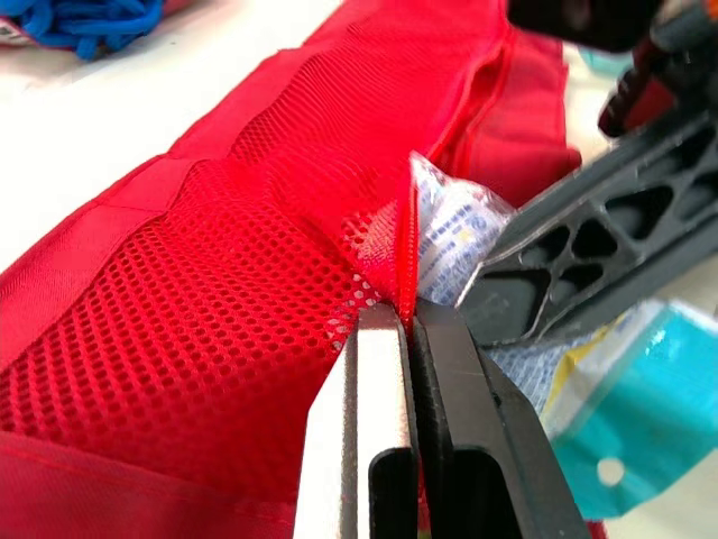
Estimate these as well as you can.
### If I'm looking through this camera, how far away is the spot at (x=618, y=520)?
A: 9.7 cm B: 3.6 cm C: 5.9 cm
A

### Estimate the real-world distance between the spot at (x=606, y=266) and the spot at (x=452, y=272).
A: 5.9 cm B: 3.1 cm
B

### For this image, determine the depth of the spot at (x=452, y=272).
A: 9.6 cm B: 6.1 cm C: 15.3 cm D: 3.8 cm
A

### I need the actual distance from the spot at (x=577, y=175) to the spot at (x=618, y=520), not the on-screen one.
A: 13.7 cm B: 7.7 cm
B

### I need to know: is the spot at (x=606, y=266) over 20 cm from the camera?
A: Yes B: No
B

### Need depth of the spot at (x=604, y=428) from the camera.
A: 8.3 cm B: 13.7 cm
A

### Find the real distance, not the image one, between the spot at (x=92, y=518) and the spot at (x=604, y=428).
A: 10.2 cm B: 6.4 cm C: 4.0 cm
A

### Work out how far the spot at (x=274, y=364) is from the camera's viewpoint.
A: 4.6 cm B: 9.8 cm
B

